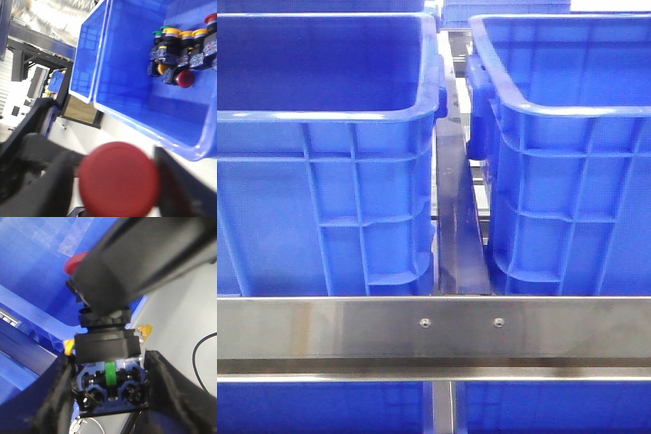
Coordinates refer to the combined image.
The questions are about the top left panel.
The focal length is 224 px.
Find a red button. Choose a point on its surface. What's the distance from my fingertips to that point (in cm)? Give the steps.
Where the fingertips would meet: at (113, 165), depth ≈ 11.7 cm
Red button: at (120, 180), depth ≈ 9.5 cm
Forward = object depth - fingertip depth = 9.5 - 11.7 = -2.2 cm
Right of the fingertips ≈ 0.2 cm
Down from the fingertips ≈ 0.0 cm
Distance = √(forward² + right² + down²) = √((-2.2)² + 0.2² + 0.0²) = 2.2 cm
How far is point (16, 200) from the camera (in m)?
0.07
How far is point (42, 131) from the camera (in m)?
0.20
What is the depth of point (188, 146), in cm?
24.0
